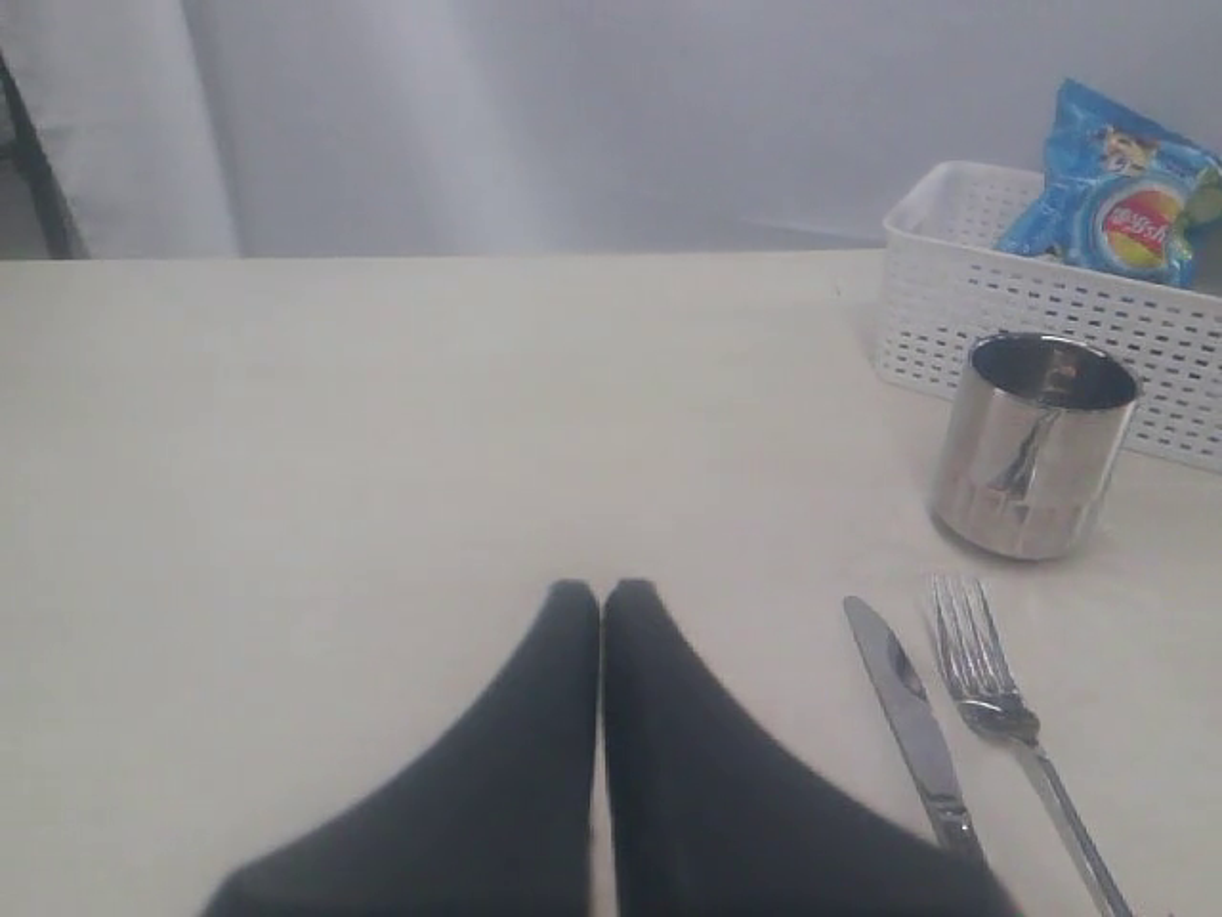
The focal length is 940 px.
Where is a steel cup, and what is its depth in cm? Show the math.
Position in the image: (1032, 444)
Opposite edges: (989, 553), (1068, 338)
Span in the image = √((1068 - 989)² + (553 - 338)²) = 229 px
Real span ≈ 9.8 cm
Depth = focal length · real span / span in the image = 940 · 9.8 / 229 = 40.2 cm
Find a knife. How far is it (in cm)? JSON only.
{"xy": [907, 717], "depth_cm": 33.6}
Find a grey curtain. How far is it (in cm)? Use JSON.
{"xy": [573, 115], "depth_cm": 83.7}
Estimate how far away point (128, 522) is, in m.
0.420
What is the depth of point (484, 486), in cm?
44.9
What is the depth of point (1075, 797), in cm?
31.3
